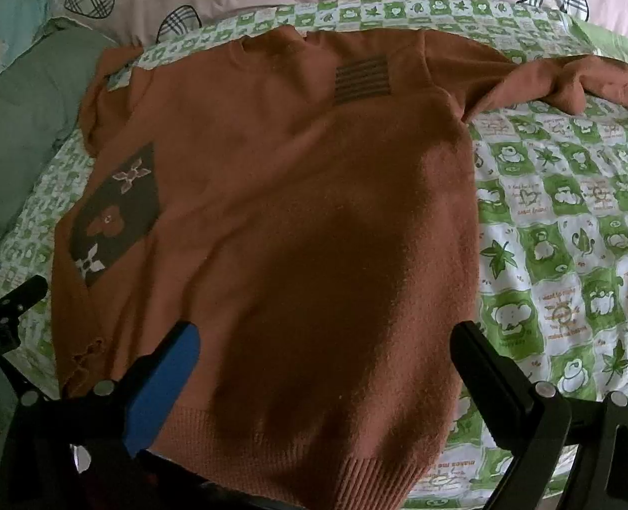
Pixel [99, 317] — depth? Reply in plain English.
It's roughly 24cm from the lens.
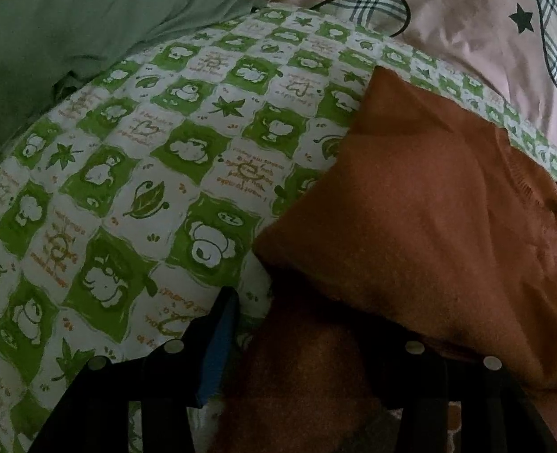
Pixel [458, 22] — depth? Reply in plain English.
It's roughly 23cm from the lens.
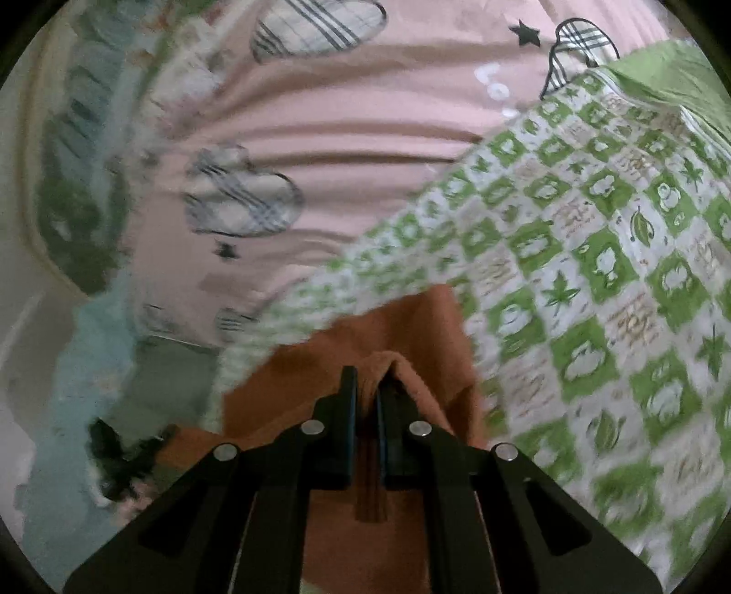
Pixel [177, 107] — depth? Reply in plain English.
It's roughly 32cm from the lens.
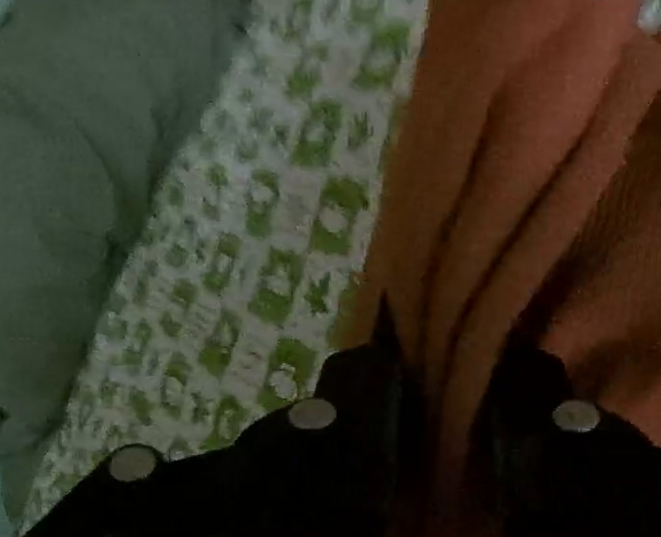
Pixel [272, 321] — depth? Reply in plain English.
It's roughly 34cm from the lens.
